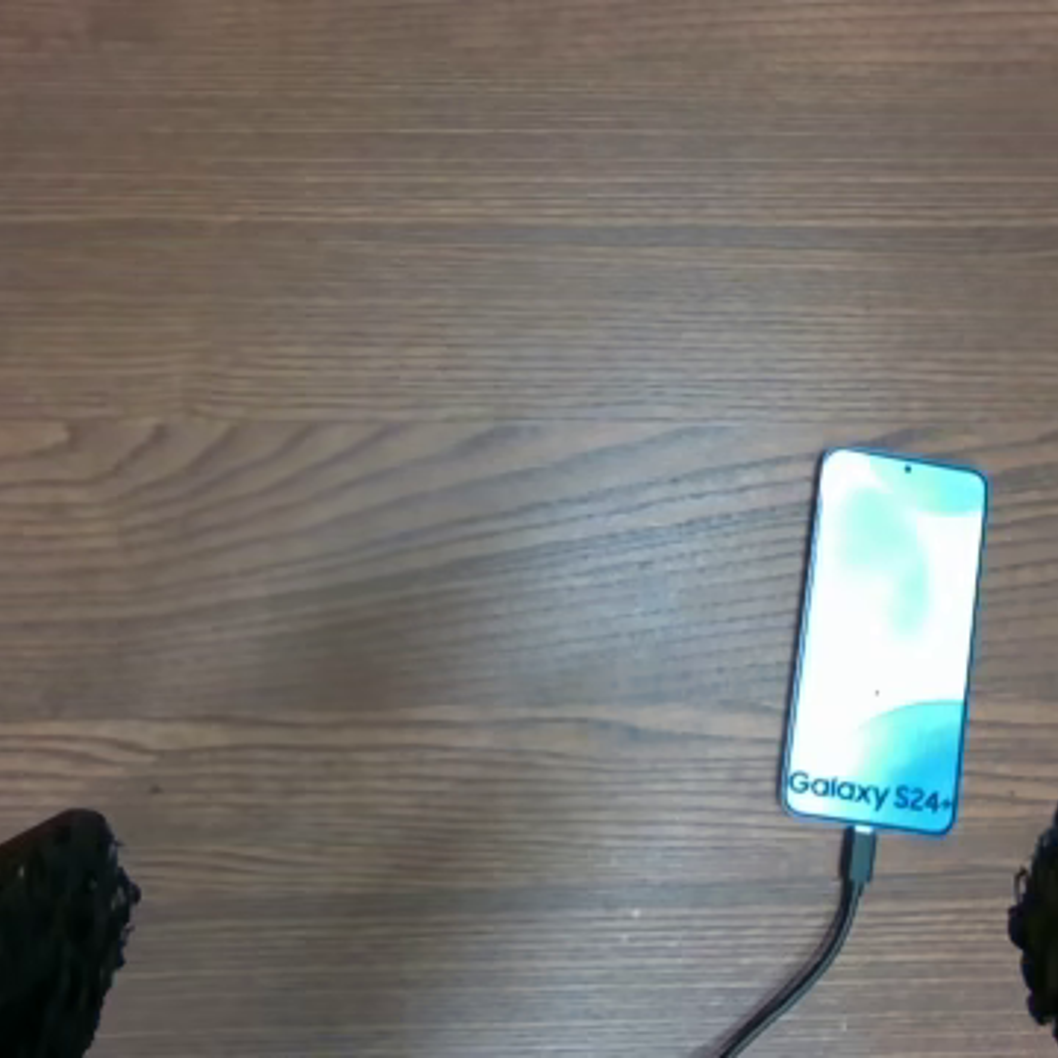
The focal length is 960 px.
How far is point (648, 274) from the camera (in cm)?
42.5
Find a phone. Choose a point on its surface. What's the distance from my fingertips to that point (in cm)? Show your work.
Where the fingertips would meet: at (580, 869), depth ≈ 9.5 cm
Phone: at (897, 533), depth ≈ 41.2 cm
Forward = object depth - fingertip depth = 41.2 - 9.5 = 31.7 cm
Right of the fingertips ≈ 13.4 cm
Down from the fingertips ≈ -3.3 cm
Distance = sqrt(forward^2 + right^2 + down^2) = sqrt(31.7^2 + 13.4^2 + (-3.3)^2) = 34.6 cm
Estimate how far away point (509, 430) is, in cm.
41.1
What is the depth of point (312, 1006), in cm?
37.5
